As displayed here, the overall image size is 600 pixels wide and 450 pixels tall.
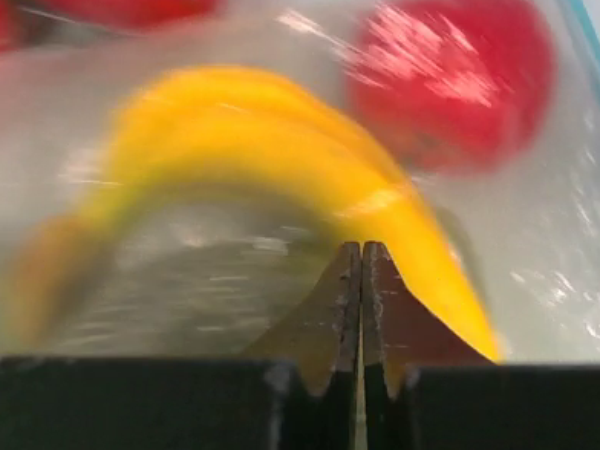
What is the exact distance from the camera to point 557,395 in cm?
3.3

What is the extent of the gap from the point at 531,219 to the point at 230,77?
0.452 feet

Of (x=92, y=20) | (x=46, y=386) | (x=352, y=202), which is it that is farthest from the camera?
(x=92, y=20)

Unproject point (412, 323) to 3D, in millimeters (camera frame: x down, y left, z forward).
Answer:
(15, -18, 93)

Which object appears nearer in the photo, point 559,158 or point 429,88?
point 429,88

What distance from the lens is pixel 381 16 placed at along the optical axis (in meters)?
0.197

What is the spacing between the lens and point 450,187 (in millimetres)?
250

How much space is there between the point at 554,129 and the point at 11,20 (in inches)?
8.60

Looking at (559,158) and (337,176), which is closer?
(337,176)

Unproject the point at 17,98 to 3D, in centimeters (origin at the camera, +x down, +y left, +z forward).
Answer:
(-5.5, 12.1, 26.8)

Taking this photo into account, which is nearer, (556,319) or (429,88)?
(429,88)

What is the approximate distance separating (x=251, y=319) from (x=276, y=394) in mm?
156

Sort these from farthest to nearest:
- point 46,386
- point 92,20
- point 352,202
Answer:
point 92,20
point 352,202
point 46,386

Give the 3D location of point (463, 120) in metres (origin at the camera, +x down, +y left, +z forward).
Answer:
(-0.036, -0.055, 0.197)

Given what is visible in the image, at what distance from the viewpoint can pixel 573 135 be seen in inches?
9.79

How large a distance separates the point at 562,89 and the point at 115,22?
18.6 centimetres

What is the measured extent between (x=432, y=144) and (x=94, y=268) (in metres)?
0.120

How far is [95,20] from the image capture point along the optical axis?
221mm

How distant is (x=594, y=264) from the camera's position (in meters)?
0.243

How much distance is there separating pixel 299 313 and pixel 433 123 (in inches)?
4.70

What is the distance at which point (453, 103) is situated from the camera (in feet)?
0.636

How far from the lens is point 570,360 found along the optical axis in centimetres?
24.0

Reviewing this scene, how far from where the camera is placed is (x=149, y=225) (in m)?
0.201
